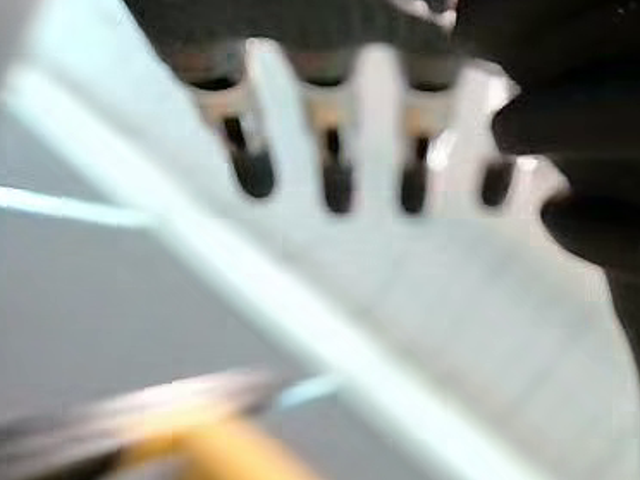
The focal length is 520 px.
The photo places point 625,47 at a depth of 0.061 metres.
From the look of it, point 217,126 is 0.149 metres from the camera.
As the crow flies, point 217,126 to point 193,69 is 0.041 metres.
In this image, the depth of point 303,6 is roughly 0.085 metres.
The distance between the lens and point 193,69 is 0.108 metres.
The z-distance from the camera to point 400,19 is 0.087 metres.
